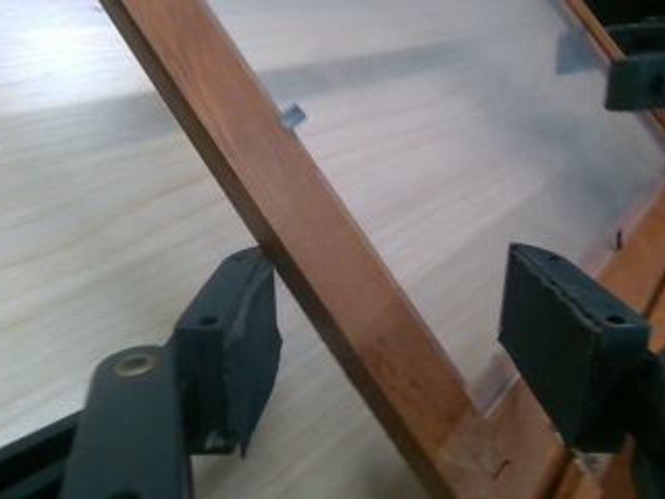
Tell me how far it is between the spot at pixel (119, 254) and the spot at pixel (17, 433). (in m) About 0.054 m apart.
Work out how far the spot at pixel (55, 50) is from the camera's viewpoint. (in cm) 17.9 cm or so.
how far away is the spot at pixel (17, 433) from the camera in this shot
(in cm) The camera is 10.8 cm from the spot at pixel (17, 433).
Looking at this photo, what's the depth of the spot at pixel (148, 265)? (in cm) The camera is 14.3 cm from the spot at pixel (148, 265).
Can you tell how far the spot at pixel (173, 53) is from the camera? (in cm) Estimated at 9.5 cm.
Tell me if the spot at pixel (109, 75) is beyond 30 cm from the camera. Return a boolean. False
